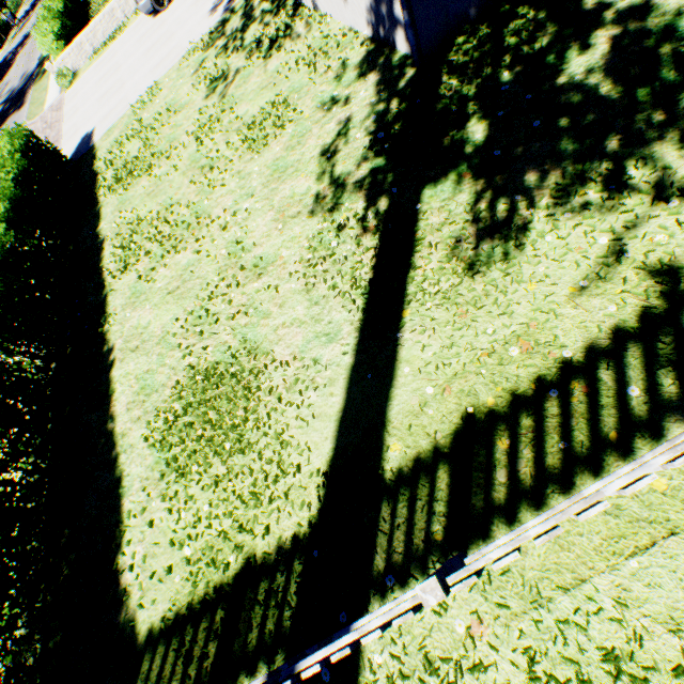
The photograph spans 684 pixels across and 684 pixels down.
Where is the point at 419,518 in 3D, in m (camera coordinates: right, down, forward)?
(0.76, 1.74, 3.37)

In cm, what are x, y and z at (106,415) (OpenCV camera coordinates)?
(-427, 133, 620)

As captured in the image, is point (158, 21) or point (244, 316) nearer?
point (244, 316)

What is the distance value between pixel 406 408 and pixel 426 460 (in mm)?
579

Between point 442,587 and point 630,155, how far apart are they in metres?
4.74

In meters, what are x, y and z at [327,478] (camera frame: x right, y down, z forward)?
(-0.17, 1.56, 3.91)

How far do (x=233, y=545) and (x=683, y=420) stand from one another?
4679 millimetres

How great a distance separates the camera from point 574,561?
9.06 ft

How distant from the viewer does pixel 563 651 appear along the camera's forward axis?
8.53ft

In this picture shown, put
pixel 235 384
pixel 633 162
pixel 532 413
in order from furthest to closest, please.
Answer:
pixel 235 384
pixel 633 162
pixel 532 413

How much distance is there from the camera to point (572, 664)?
2.55 metres

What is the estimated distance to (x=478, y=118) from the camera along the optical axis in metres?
4.99

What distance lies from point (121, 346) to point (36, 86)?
95.4 ft

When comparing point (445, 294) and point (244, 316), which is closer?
point (445, 294)

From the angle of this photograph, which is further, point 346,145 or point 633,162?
point 346,145

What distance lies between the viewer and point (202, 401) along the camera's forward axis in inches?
205

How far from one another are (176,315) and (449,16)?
695 centimetres

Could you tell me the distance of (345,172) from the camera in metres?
5.84

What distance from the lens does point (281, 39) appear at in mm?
9031

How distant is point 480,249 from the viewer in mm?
4180

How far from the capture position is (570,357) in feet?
10.9

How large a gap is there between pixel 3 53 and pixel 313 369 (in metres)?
74.1

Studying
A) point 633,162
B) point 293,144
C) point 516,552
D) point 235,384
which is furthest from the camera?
point 293,144
